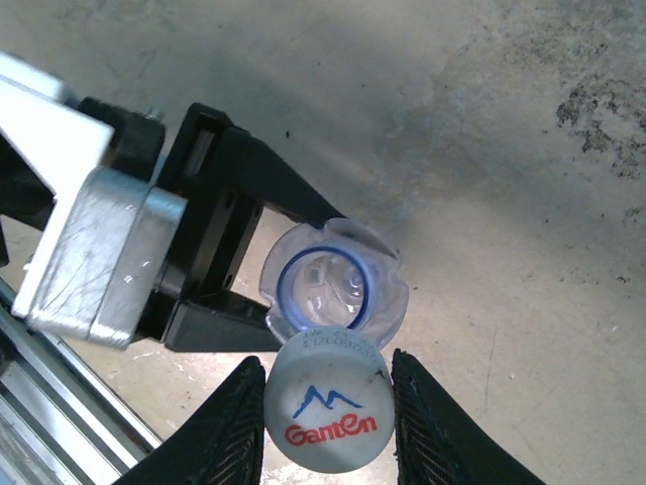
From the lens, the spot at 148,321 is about 163 mm away.
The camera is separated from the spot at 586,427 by 263 mm.
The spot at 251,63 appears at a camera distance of 329 mm.
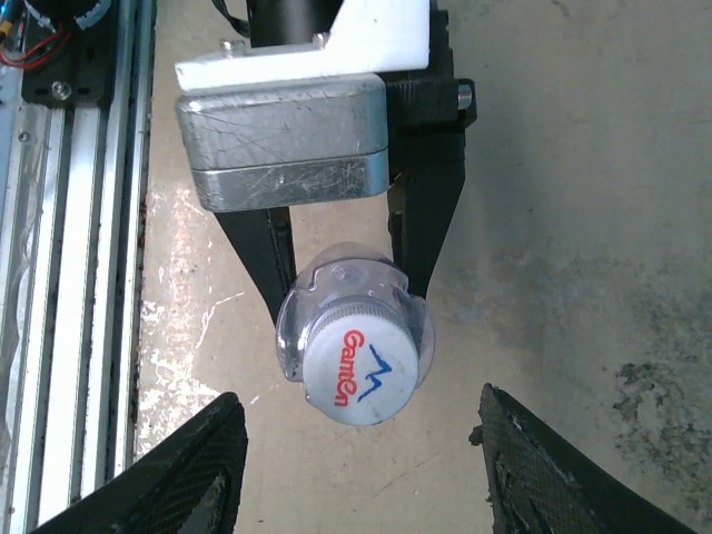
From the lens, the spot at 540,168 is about 371 mm away.
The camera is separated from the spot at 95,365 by 335 mm.
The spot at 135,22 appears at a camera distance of 395 mm.
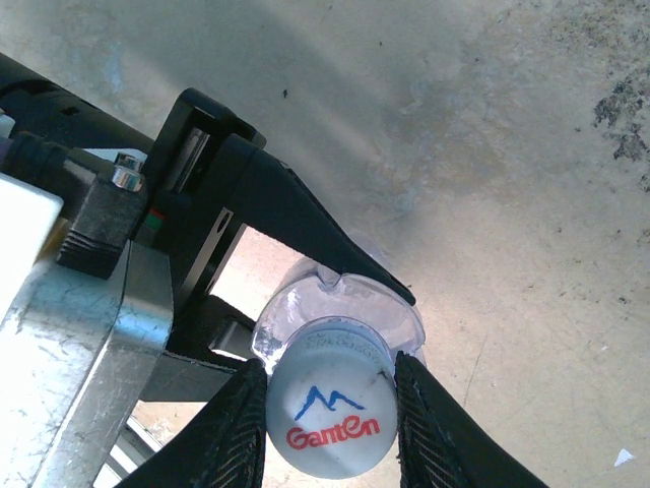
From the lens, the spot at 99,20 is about 279 mm away.
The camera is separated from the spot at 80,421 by 65 mm.
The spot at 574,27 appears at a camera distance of 250 mm.
